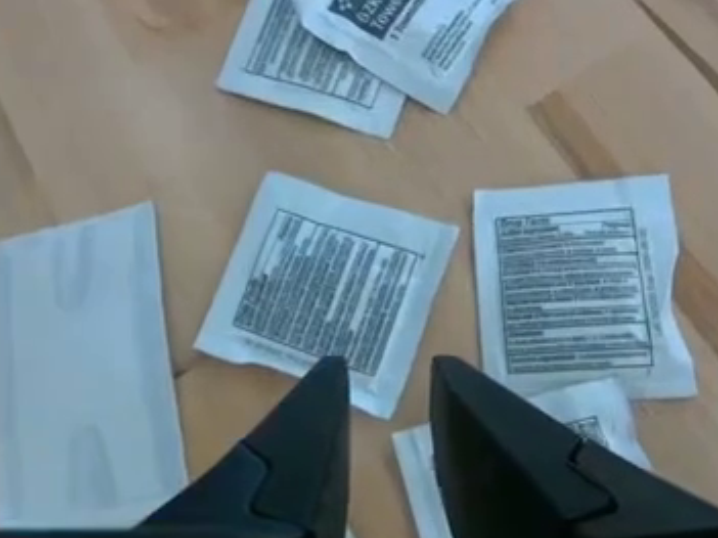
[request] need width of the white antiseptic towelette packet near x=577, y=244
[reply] about 5 cm
